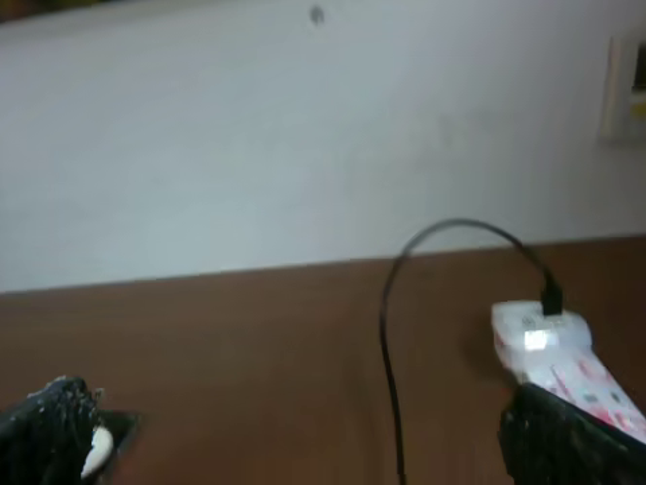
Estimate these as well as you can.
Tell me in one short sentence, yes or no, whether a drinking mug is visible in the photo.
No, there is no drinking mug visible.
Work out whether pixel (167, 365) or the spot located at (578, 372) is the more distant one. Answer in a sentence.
Given pixel (167, 365) and the spot located at (578, 372), the farther one from the lens is pixel (167, 365).
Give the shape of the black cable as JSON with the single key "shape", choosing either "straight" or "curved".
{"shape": "curved"}
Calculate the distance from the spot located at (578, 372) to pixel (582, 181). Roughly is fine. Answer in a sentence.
A straight line from the spot located at (578, 372) to pixel (582, 181) would be 335 mm long.
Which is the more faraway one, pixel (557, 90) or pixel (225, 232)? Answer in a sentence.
When pixel (557, 90) and pixel (225, 232) are compared by camera distance, the farther is pixel (225, 232).
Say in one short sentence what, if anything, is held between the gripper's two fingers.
Nothing is held between the gripper's two fingers.
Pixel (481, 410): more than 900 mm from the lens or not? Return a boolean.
False
